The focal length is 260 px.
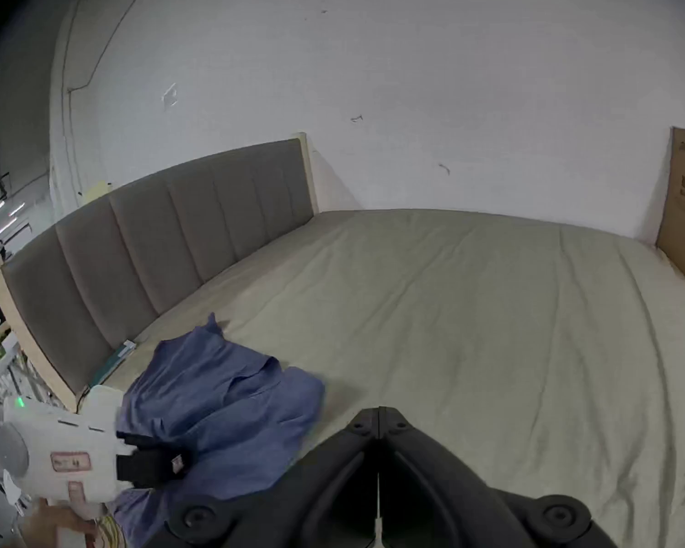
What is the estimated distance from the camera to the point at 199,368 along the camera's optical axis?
383 mm

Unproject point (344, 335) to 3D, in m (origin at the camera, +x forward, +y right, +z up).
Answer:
(0.397, 0.002, -0.095)

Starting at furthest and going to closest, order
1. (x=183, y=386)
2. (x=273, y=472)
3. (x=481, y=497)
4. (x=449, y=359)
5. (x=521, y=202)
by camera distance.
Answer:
(x=521, y=202) > (x=183, y=386) > (x=449, y=359) > (x=273, y=472) > (x=481, y=497)

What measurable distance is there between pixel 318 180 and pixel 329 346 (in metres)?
0.952

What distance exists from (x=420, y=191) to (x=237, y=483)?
1.026 m

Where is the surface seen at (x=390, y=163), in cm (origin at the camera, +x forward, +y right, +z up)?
(96.7, 18.0, 44.2)

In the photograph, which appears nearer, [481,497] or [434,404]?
[481,497]

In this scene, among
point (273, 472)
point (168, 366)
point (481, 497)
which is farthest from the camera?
point (168, 366)

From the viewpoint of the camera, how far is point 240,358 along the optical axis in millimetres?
387

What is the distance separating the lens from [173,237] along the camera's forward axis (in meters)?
0.628

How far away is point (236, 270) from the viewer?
2.462 feet

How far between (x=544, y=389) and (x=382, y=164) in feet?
3.138

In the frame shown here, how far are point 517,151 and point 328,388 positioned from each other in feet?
3.079

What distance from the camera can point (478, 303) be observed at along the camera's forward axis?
0.401 meters

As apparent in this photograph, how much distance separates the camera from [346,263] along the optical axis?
628 mm

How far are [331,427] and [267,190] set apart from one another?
86.3 centimetres

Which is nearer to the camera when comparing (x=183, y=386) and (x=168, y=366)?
(x=183, y=386)

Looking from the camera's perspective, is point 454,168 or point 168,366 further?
point 454,168

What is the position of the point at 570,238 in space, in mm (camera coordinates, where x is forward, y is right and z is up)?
(582, 686, 133)

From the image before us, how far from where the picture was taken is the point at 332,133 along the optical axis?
3.341ft

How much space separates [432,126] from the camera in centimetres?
82.1

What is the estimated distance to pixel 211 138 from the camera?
134.3 centimetres

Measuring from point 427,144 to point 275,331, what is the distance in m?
0.836
